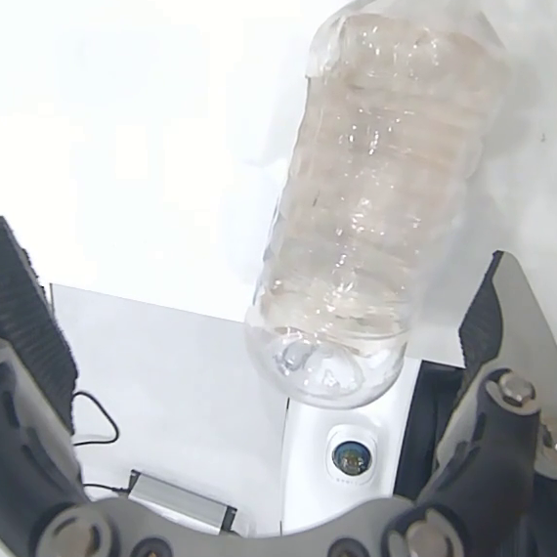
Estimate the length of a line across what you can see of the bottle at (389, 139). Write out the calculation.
Physical size ≈ 6.2 cm
Endpoints: (301, 119), (478, 161)
Size in the image = √((478 − 301)² + (161 − 119)²) = 182 px
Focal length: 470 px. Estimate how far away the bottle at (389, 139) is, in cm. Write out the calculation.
Distance from the camera = focal length × physical size / size in the image = 470 × 6.2 / 182 = 16.0 cm
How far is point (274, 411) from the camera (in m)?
1.045
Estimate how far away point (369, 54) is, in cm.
14.0
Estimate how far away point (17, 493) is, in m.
0.068
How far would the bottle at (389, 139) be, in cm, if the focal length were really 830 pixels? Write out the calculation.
Distance from the camera = focal length × physical size / size in the image = 830 × 6.2 / 182 = 28.3 cm
